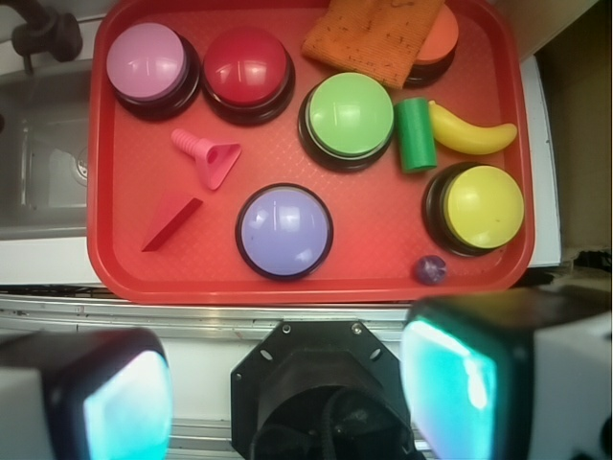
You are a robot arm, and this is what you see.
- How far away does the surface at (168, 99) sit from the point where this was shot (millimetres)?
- 273 millimetres from the camera.
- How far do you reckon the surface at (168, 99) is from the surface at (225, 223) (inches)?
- Roughly 4.8 inches.
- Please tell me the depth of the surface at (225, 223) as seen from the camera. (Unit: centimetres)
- Approximately 28.9 centimetres.
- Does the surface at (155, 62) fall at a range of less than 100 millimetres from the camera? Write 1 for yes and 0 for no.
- 0
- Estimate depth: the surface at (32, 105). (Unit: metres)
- 0.303 metres from the camera.
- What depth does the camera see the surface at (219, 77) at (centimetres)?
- It's 26.3 centimetres away.
